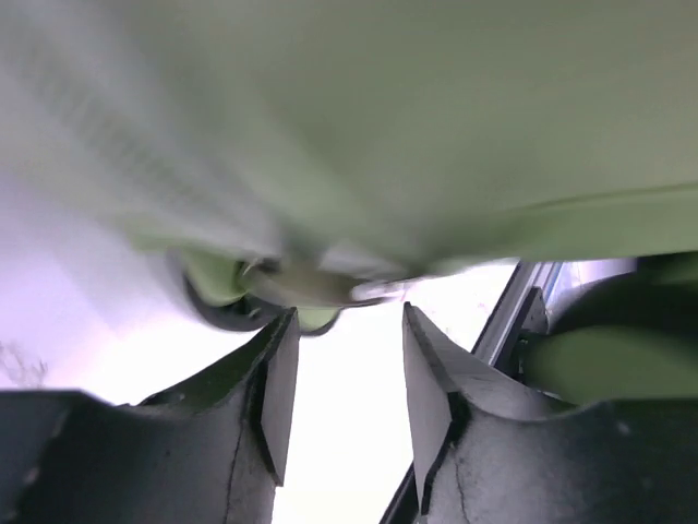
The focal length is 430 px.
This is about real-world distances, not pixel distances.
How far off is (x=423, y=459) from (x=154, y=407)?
0.068m

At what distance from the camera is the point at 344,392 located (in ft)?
0.871

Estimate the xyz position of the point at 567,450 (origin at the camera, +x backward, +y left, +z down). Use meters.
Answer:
(-0.041, -0.021, 0.018)

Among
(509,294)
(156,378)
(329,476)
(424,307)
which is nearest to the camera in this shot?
(156,378)

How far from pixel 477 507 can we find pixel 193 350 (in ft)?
0.497

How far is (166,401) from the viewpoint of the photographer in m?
0.072

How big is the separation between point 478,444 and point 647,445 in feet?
0.100

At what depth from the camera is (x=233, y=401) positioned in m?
0.072

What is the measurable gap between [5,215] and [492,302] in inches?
15.90

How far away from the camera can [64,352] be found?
15.0cm

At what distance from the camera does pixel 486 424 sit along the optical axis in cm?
5.6

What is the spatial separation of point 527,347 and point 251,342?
420 mm

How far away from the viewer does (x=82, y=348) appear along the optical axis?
0.507 ft

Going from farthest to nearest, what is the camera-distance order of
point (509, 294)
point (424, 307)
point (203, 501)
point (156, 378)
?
point (509, 294) → point (424, 307) → point (156, 378) → point (203, 501)

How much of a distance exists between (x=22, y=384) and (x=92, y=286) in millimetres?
38

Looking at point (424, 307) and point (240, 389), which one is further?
point (424, 307)

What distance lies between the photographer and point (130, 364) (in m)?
0.167

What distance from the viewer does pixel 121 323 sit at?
16.5 cm

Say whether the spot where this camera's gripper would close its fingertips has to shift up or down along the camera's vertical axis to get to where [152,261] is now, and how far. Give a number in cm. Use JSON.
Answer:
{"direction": "up", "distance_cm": 1.9}

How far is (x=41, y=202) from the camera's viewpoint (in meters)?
0.145

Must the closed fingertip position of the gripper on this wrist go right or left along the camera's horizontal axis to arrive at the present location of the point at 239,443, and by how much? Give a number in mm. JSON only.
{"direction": "left", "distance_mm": 18}

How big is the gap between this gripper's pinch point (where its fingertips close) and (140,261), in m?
0.089

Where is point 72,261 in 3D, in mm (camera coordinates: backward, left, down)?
(-152, 102, -1)

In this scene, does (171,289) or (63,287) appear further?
(171,289)

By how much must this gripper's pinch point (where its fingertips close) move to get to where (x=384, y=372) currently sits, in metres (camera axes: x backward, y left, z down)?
(-0.148, -0.022, 0.057)

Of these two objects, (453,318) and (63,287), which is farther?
(453,318)

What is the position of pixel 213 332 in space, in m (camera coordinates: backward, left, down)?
(-0.196, 0.065, 0.032)
